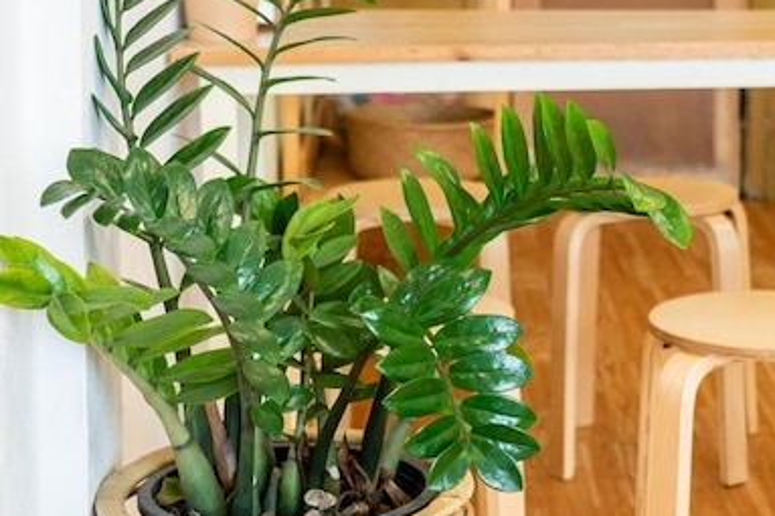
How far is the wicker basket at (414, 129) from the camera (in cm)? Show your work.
Edges: (342, 133), (493, 132)
Actual size ≈ 31.2 cm
Size in the image = sqrt((493 - 342)^2 + (133 - 132)^2) = 151 px
Focal length ≈ 1860 px
Distance = focal length * actual size / size in the image = 1860 * 31.2 / 151 = 384.3 cm
